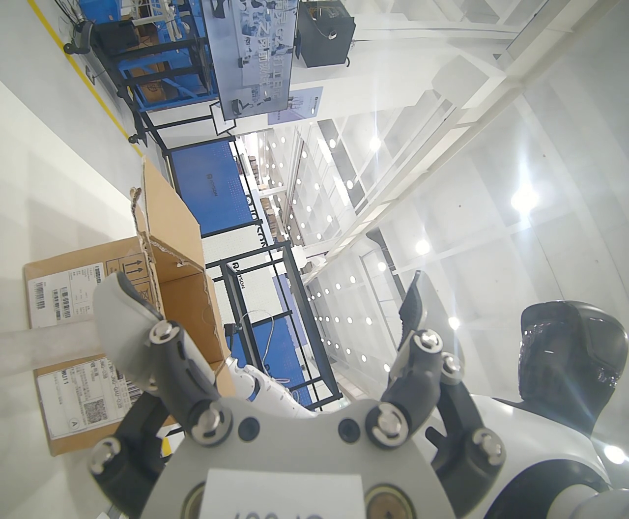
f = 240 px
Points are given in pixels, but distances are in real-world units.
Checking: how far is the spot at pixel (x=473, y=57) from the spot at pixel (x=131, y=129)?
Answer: ~4.94 m
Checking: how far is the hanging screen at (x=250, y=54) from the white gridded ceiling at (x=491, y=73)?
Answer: ~3.74 m
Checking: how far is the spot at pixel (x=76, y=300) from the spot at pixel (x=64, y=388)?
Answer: ~0.10 m
